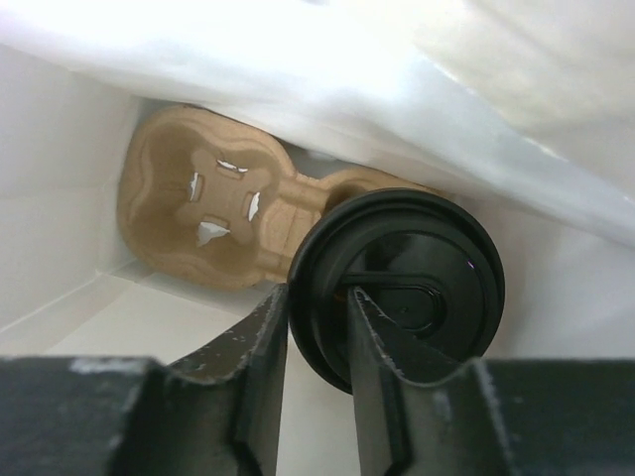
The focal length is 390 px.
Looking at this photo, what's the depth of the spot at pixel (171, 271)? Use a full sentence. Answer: The distance between the lens and the spot at pixel (171, 271) is 25.9 cm.
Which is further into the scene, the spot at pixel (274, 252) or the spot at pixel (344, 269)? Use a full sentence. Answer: Of the pair the spot at pixel (274, 252) and the spot at pixel (344, 269), the one farther out is the spot at pixel (274, 252).
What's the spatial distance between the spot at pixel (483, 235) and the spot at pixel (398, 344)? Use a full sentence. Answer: Between the spot at pixel (483, 235) and the spot at pixel (398, 344), the distance is 8.1 cm.
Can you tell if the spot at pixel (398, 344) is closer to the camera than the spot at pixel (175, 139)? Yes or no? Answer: Yes.
